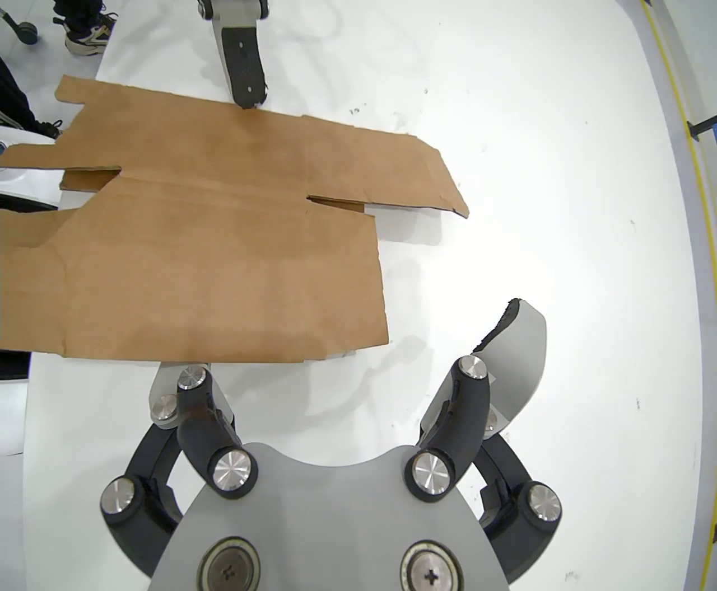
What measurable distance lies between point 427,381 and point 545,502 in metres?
0.113

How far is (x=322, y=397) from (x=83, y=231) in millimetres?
152

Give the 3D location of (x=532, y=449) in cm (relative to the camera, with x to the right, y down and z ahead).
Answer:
(15.0, 11.6, 18.7)

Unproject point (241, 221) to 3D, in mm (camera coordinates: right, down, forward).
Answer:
(-51, -39, 148)

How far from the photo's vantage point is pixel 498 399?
0.233ft

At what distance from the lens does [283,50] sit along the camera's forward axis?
178mm

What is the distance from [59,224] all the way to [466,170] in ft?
0.846

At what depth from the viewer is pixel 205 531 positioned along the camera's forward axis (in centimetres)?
5.2

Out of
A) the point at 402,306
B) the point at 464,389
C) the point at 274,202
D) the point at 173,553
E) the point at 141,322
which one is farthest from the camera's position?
the point at 402,306

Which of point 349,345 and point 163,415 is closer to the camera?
point 163,415

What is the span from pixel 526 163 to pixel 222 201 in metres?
0.245

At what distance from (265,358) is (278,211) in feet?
0.267

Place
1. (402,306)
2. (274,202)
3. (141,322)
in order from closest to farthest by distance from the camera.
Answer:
(141,322) → (274,202) → (402,306)

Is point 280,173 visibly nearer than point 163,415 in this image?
No

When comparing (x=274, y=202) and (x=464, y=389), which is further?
(x=274, y=202)

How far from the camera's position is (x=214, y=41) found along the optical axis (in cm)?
16.9

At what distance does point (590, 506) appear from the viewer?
19.5 centimetres

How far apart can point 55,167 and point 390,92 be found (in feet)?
0.697

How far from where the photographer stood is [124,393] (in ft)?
0.453

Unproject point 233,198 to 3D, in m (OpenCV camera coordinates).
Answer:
(-0.056, -0.053, 0.149)

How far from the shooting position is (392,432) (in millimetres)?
165

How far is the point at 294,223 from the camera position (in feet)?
0.505

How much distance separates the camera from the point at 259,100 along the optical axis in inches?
6.40
